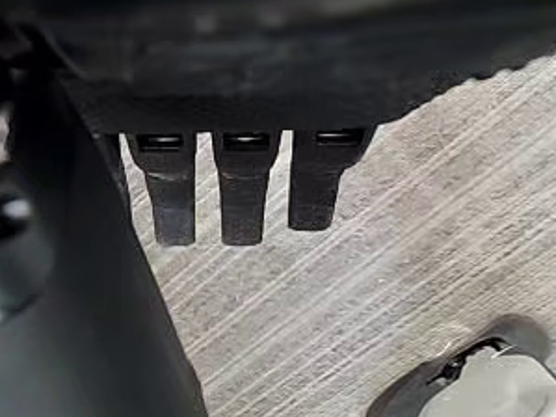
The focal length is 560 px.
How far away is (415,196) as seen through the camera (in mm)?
633

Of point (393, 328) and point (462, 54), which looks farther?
point (393, 328)

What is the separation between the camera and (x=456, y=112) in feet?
2.10

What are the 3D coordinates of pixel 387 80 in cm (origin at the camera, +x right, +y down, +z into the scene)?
(1.3, -1.6, 7.8)

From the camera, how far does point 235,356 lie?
0.65m

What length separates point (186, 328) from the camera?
0.67m

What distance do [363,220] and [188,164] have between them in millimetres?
512

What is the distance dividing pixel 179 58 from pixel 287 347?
598 millimetres

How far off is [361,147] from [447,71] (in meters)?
0.07

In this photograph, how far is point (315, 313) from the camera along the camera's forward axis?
63.4cm

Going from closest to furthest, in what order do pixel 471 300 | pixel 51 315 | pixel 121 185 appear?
pixel 51 315 < pixel 121 185 < pixel 471 300

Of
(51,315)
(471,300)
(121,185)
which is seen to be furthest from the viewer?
(471,300)

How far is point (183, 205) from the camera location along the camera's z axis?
16.4 cm

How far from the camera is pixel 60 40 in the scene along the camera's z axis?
5.8cm

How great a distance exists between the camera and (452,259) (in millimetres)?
611

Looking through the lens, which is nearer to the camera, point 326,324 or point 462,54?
point 462,54

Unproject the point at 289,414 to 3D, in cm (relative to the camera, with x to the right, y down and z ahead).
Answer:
(1.2, 23.1, 62.0)

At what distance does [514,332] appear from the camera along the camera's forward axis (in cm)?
58.3

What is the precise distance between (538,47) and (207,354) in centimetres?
63.0

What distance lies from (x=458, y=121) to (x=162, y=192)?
53.5 centimetres

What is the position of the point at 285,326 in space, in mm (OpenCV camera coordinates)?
(7, 135, 640)

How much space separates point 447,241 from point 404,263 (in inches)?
1.87
